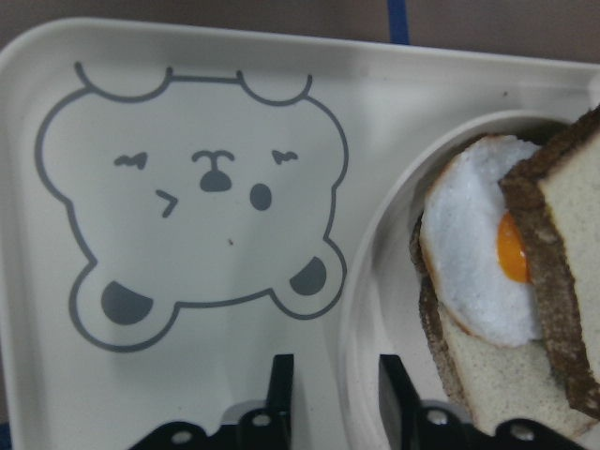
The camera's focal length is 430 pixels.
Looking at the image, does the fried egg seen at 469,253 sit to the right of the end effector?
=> yes
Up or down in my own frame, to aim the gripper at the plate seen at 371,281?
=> up
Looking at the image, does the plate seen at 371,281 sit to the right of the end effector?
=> yes
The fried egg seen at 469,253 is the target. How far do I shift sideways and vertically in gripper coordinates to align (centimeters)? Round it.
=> 6 centimeters right, then 4 centimeters up
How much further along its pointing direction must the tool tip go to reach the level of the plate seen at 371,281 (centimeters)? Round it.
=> 3 centimeters
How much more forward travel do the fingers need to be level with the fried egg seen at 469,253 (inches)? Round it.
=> 1 inch
